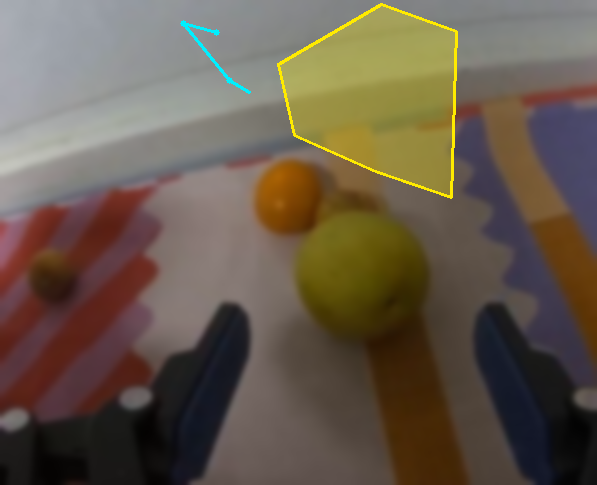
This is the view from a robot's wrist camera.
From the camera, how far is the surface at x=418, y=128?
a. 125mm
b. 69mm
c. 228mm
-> c
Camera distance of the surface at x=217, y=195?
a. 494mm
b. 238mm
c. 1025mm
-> b
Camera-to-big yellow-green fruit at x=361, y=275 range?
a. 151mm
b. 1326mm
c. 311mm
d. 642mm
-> a
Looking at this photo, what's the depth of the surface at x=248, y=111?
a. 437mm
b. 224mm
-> b
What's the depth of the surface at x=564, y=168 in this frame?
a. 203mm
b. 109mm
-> a
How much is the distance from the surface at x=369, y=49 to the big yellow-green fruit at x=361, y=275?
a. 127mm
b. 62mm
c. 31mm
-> a
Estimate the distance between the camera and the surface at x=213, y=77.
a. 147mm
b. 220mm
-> b
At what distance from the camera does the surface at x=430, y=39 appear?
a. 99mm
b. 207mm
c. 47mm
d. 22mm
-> b
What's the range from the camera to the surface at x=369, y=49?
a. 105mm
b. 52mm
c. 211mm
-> c
